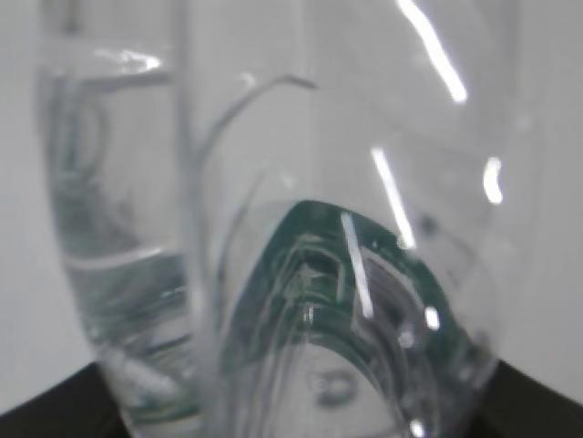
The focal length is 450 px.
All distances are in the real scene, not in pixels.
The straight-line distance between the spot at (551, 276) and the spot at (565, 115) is 113 mm.
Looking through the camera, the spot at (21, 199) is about 341 mm away.
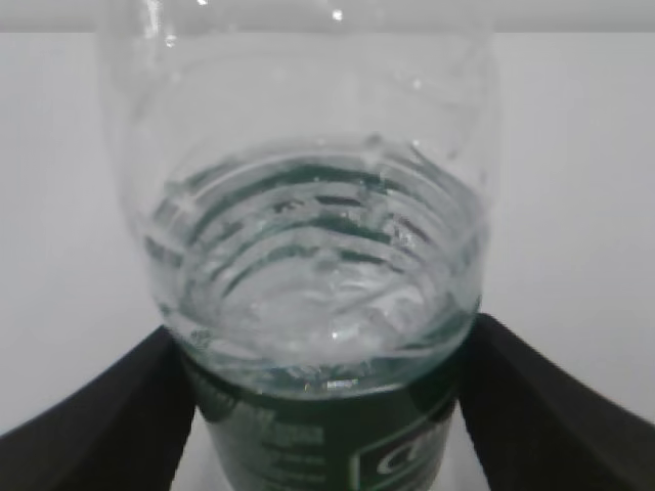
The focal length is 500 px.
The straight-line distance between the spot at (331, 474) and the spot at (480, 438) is 34 mm.
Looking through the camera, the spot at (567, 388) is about 83 mm away.
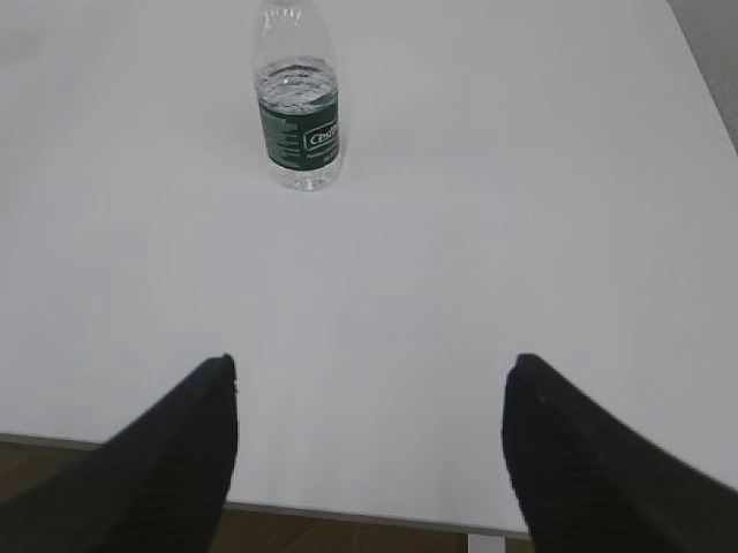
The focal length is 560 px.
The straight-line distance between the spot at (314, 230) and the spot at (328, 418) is 153 mm.
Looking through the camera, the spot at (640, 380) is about 362 mm away.
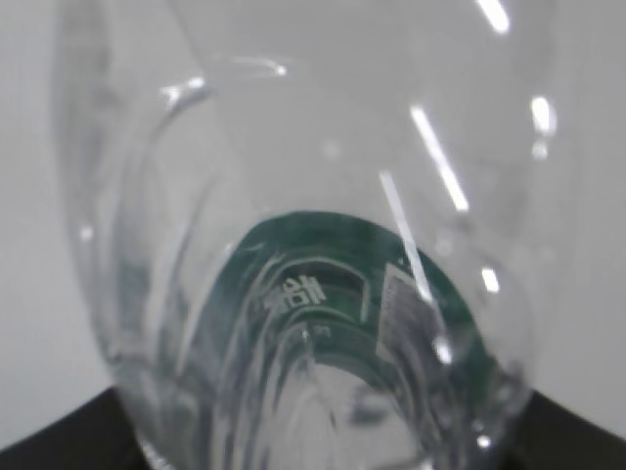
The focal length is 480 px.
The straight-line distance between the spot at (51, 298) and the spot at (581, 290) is 404 mm.
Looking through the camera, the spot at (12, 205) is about 369 mm away.
